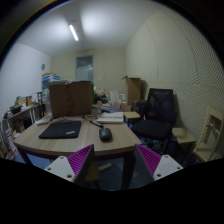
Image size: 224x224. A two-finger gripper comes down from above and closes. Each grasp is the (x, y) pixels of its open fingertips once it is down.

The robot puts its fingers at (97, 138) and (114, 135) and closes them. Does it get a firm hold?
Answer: Yes

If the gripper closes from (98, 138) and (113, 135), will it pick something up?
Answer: Yes

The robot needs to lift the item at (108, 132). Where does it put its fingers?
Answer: [[97, 136], [113, 134]]

